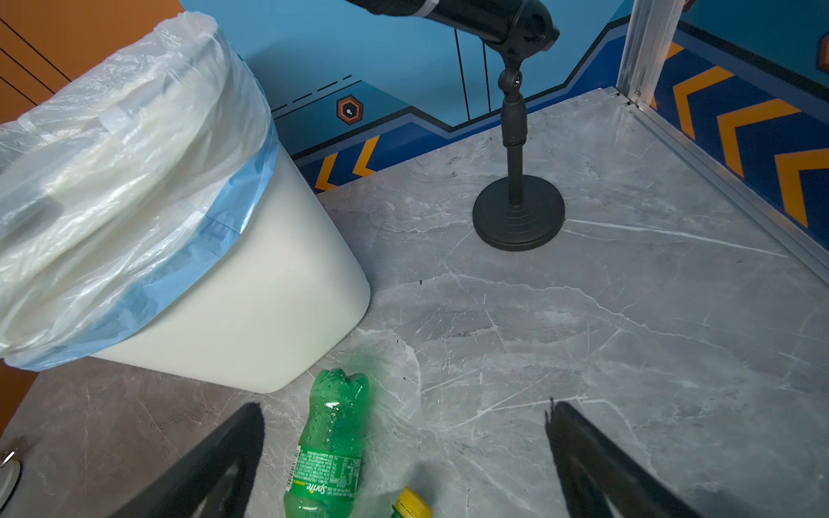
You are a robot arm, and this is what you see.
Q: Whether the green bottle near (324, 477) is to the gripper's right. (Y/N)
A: N
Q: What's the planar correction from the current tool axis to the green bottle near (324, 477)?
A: The gripper should go 0.066 m to the left and 0.182 m down.
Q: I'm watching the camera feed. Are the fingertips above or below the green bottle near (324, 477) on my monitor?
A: The fingertips appear above the green bottle near (324, 477) in the shot.
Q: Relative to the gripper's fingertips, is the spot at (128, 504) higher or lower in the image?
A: The spot at (128, 504) is lower in the image.
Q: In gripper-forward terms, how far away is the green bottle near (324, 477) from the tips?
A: Close to 0.077 m.
